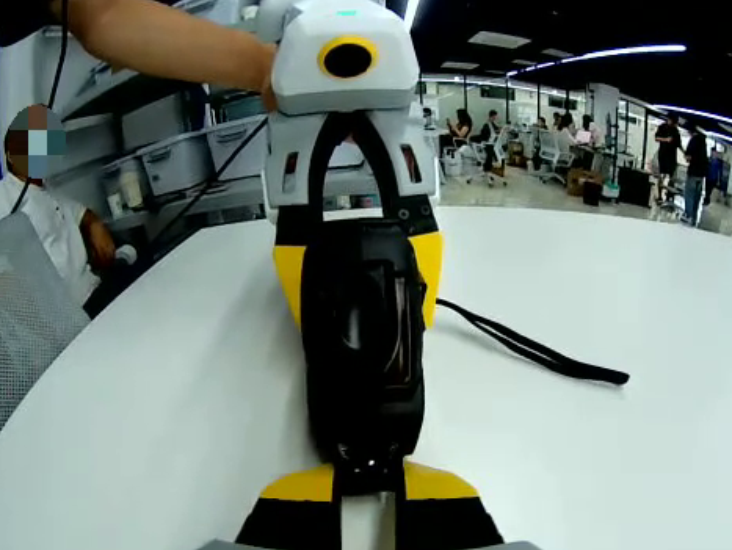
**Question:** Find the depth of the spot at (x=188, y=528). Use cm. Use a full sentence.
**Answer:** The distance from the camera to the spot at (x=188, y=528) is 9.3 cm.

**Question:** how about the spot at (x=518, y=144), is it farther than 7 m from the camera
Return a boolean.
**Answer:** False

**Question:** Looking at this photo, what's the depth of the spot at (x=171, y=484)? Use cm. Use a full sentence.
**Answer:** From the lens, the spot at (x=171, y=484) is about 11.2 cm away.

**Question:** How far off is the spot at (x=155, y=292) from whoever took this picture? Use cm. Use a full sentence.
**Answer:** The spot at (x=155, y=292) sits 30.4 cm from the camera.

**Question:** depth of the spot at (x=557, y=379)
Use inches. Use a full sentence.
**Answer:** The distance from the camera to the spot at (x=557, y=379) is 6.2 in.

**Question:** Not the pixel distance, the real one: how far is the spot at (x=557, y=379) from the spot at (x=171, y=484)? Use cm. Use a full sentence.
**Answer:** Taking depth into account, the spot at (x=557, y=379) and the spot at (x=171, y=484) are 20.9 cm apart.

